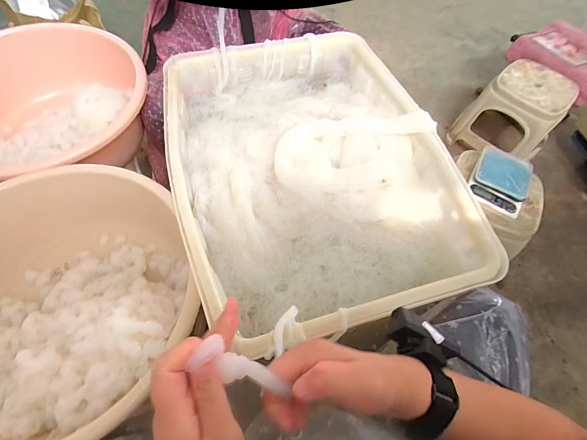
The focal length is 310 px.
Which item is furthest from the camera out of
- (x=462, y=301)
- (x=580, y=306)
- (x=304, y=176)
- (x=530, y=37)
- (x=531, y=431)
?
(x=530, y=37)

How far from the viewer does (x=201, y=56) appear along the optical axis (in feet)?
2.37

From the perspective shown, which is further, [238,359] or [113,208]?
[113,208]

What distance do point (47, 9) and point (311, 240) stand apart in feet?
4.90

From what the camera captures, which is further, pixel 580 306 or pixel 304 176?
pixel 580 306

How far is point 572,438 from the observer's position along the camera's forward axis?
0.28m

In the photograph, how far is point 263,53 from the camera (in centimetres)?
74.7

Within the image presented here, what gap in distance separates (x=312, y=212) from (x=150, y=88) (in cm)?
47.5

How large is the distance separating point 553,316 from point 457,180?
63.4 centimetres

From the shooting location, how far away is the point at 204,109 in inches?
29.57

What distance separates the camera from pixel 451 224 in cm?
60.1

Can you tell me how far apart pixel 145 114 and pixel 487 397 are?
0.80m

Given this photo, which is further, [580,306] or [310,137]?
[580,306]

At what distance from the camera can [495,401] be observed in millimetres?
290

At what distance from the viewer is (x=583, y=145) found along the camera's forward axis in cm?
109.9

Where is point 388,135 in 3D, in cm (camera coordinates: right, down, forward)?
(20.3, -18.1, 66.1)

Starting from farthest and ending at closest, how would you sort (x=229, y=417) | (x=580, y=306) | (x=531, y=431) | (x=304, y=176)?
(x=580, y=306) > (x=304, y=176) > (x=531, y=431) > (x=229, y=417)

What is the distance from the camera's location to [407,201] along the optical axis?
639 mm

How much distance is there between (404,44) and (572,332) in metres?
1.41

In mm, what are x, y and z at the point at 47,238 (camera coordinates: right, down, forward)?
(-536, 41, 671)

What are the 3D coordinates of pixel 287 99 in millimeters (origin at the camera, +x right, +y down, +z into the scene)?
(-16, -308, 784)

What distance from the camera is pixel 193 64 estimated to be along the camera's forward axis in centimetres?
72.8

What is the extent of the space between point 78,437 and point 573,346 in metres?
1.12
